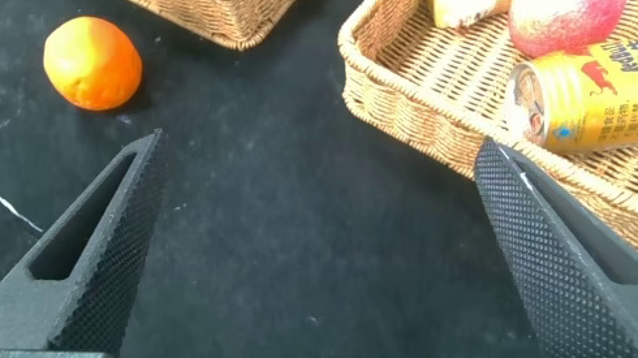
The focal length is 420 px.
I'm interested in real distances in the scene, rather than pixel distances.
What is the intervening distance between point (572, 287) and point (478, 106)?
25.9cm

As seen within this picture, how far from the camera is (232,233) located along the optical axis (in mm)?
309

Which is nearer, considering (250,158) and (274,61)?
(250,158)

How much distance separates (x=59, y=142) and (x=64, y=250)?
13.12 inches

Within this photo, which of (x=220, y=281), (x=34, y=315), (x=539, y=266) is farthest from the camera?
(x=220, y=281)

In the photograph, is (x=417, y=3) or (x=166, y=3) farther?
(x=166, y=3)

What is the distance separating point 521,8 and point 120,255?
311mm

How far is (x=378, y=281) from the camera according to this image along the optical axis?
11.20 inches

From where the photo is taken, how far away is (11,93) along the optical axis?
0.386 m

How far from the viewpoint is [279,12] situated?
0.379 metres

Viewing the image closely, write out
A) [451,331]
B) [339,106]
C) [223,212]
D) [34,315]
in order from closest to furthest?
1. [34,315]
2. [451,331]
3. [223,212]
4. [339,106]

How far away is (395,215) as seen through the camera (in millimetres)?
301

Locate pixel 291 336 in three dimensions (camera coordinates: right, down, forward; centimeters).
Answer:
(-1.9, 10.3, 27.7)

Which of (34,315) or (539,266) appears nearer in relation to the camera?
(34,315)

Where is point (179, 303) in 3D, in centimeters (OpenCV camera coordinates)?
(-9.9, 8.8, 29.3)

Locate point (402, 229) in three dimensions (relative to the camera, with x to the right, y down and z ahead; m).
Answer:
(0.057, 0.035, 0.297)

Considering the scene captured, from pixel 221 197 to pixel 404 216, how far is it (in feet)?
0.445

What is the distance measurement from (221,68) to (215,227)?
0.147 meters

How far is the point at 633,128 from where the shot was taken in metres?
0.252

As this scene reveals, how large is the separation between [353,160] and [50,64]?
0.248 meters

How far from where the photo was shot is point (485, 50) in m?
0.341

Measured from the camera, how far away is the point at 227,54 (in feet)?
1.234

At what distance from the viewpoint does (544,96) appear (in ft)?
0.825
